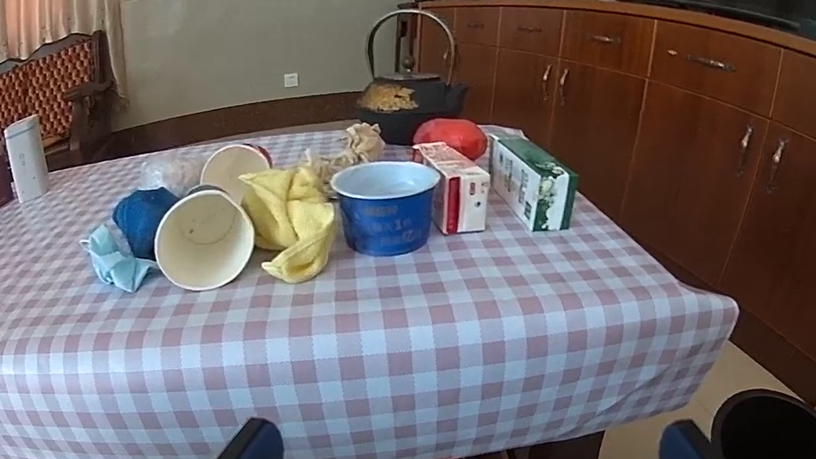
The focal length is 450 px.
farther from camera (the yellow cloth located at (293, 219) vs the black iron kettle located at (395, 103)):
black iron kettle
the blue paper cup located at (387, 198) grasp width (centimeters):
6.6
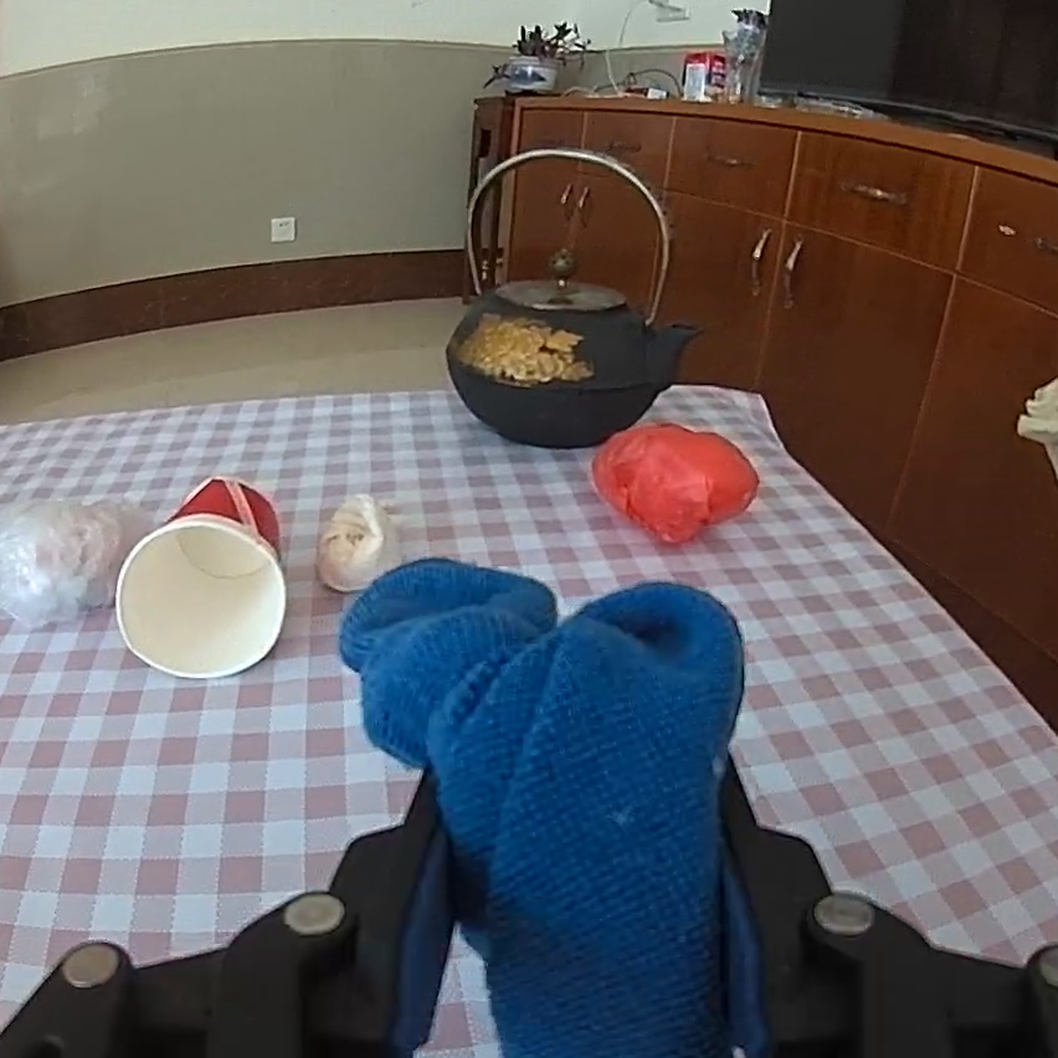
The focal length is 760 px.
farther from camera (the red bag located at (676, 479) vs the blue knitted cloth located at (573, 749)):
red bag
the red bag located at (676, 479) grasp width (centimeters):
7.2
